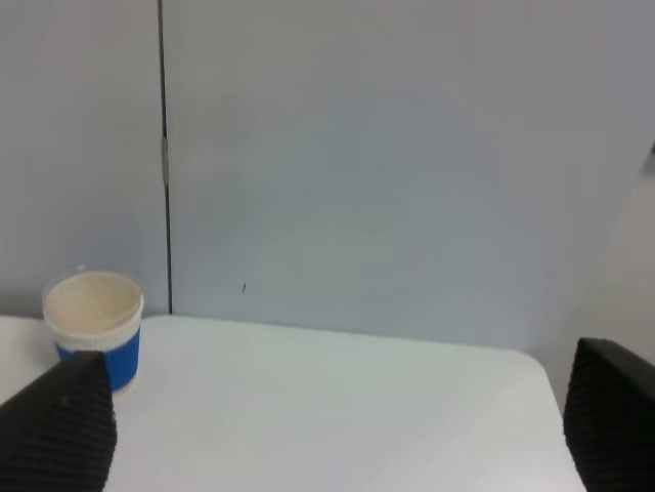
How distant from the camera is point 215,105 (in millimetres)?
478

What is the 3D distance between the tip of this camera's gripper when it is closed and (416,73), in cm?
37.6

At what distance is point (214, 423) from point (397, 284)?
0.681 ft

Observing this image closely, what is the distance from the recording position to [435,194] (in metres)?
0.519

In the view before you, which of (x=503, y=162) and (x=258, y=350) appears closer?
(x=503, y=162)

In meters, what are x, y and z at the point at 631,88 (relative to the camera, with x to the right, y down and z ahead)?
(0.224, -0.118, 0.455)

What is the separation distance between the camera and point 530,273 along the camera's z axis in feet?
1.856

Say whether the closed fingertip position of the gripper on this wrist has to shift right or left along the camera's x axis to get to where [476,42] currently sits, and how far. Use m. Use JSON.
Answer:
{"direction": "right", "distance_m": 0.102}

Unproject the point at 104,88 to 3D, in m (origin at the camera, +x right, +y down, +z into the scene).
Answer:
(-0.167, -0.122, 0.473)

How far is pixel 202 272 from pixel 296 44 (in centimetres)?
24.0

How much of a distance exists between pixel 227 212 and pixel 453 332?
0.255 meters

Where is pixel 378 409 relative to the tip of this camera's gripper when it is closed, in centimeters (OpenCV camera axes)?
(4.2, 10.9, 42.3)

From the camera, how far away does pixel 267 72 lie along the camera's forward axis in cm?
45.9

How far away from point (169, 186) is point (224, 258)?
0.088 meters

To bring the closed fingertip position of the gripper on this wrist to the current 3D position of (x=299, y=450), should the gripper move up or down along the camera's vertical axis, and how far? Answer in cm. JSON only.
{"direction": "down", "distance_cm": 13.0}

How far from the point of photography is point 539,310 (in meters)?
0.594

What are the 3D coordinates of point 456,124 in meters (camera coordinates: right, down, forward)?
(0.102, -0.097, 0.478)

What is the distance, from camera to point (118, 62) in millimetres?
460

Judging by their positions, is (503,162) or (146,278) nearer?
(503,162)

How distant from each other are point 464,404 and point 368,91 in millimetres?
291

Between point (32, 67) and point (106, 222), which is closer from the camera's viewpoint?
point (32, 67)

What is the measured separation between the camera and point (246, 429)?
0.507 metres

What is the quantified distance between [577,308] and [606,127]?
188 mm

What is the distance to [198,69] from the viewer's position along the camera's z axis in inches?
18.10

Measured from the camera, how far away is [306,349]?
1.943 feet
